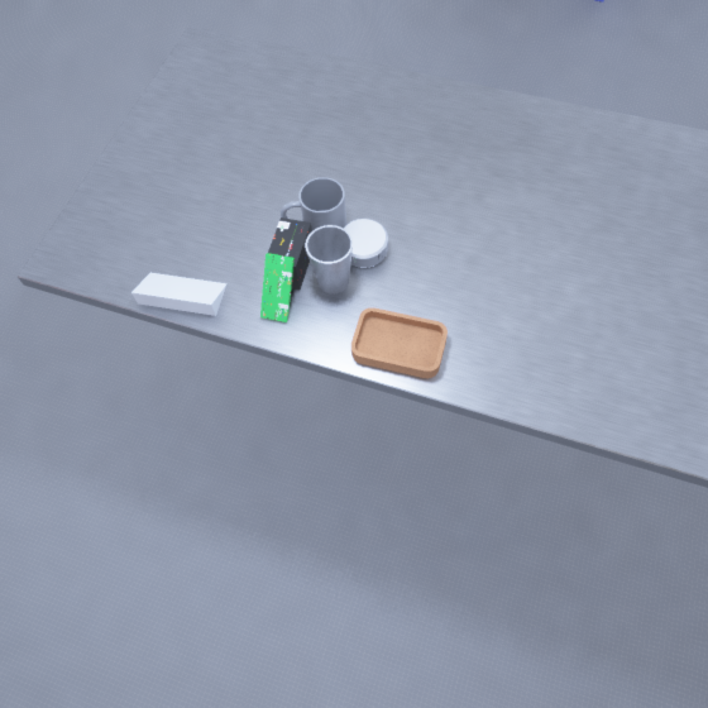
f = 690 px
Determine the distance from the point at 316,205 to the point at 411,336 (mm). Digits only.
312
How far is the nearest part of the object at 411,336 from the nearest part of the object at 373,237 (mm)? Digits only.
94
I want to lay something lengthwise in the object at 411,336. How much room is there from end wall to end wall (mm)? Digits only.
130
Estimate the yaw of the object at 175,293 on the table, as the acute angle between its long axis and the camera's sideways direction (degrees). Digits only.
11
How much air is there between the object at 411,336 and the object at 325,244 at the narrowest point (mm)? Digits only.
62
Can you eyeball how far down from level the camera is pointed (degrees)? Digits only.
62
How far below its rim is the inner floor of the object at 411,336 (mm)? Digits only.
18
